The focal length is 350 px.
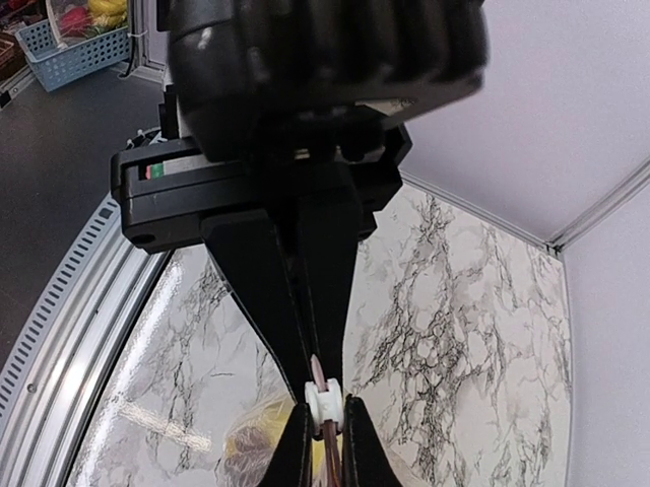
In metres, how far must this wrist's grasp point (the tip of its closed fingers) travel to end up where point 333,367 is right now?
0.016

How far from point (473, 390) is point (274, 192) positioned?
0.478 meters

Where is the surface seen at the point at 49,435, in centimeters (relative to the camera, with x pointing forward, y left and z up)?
(27.3, 30.4, -22.1)

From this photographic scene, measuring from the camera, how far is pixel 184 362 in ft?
1.210

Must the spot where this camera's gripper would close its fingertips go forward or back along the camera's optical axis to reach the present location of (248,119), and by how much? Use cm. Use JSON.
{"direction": "back", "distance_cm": 4.5}

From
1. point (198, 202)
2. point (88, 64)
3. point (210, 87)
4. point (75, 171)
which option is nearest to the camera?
point (210, 87)

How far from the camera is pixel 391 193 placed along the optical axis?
137 millimetres

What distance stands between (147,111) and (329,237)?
592 mm

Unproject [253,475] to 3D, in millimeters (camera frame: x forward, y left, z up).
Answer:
(318, 69, -255)

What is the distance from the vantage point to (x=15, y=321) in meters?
0.321

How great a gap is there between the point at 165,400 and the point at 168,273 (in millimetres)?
159

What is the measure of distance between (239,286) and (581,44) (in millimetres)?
606

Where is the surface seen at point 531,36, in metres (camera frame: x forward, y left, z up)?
(0.399, -0.327, 0.312)

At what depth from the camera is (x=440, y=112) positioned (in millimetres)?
559

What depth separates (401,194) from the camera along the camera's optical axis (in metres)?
0.600

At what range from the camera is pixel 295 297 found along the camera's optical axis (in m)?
0.100

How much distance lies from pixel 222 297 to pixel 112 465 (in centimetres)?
24.8

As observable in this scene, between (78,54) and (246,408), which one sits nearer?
(246,408)

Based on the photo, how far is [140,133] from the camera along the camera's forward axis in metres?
0.516

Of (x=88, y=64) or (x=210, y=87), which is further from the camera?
(x=88, y=64)

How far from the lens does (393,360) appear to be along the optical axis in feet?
1.436

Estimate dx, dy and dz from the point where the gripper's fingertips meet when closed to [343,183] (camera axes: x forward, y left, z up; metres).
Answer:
(0.008, -0.007, 0.069)

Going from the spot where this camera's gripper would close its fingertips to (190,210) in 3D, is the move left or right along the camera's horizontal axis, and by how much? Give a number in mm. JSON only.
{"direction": "left", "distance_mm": 36}

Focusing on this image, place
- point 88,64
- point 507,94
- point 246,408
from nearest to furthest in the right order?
1. point 246,408
2. point 507,94
3. point 88,64

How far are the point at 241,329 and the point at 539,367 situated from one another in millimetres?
492

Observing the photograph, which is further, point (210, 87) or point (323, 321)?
point (323, 321)

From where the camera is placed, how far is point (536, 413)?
0.442 m
